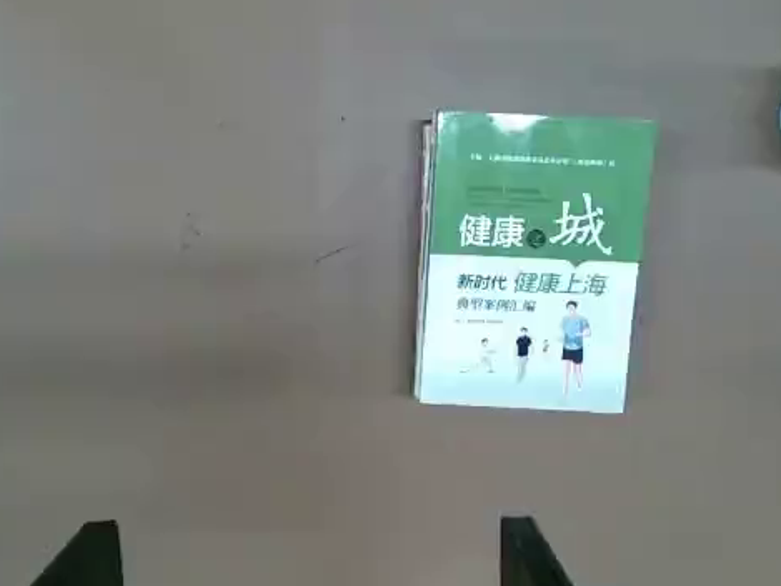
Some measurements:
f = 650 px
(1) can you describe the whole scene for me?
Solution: a camera looks down at a plain grey-brown surface with a few small dark marks on it. right of centre there's what looks like a small stack of books, the top one with a green and white cover, chinese text and little drawings of people. two dark gripper tips poke in at the bottom, and a sliver of something blue shows at the right edge.
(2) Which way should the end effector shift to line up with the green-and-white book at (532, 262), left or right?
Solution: right
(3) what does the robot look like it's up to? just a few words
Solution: probably reaching for the books
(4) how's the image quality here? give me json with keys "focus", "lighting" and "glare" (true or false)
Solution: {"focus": "a bit soft", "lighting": "dim and uneven on the surface", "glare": true}
